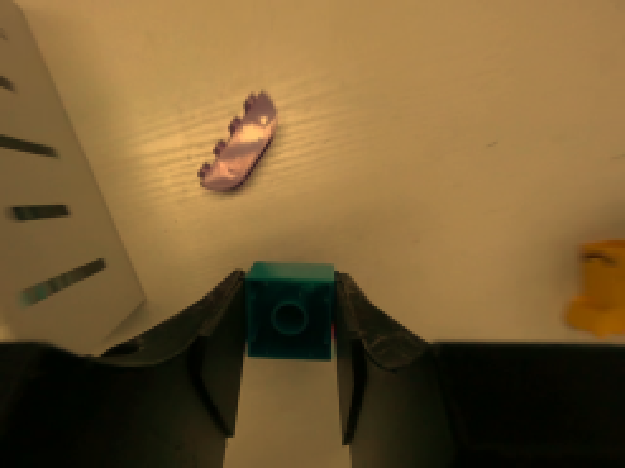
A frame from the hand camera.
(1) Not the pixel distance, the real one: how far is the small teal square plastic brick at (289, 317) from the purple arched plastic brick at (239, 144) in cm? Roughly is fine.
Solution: ~12 centimetres
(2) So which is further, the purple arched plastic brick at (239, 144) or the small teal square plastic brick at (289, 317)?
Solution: the purple arched plastic brick
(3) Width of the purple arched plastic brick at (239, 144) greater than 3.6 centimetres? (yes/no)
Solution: no
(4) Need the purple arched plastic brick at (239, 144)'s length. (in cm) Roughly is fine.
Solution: ~6 centimetres
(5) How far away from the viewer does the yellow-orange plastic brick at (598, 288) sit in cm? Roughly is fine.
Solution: ~27 centimetres
